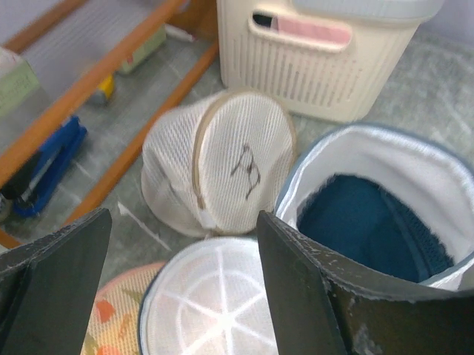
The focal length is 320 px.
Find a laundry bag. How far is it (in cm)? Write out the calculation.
Pixel: (219, 144)
Edges: (218, 93), (218, 233)
Apparent size = 233 - 93 = 140 px
Real size: about 13.9 cm
Depth = focal length * real size / apparent size = 320 * 13.9 / 140 = 31.8 cm
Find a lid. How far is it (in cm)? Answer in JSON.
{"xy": [204, 313], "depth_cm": 28.4}
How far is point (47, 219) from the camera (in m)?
0.417
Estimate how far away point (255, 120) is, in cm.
33.5
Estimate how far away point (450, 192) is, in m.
0.259
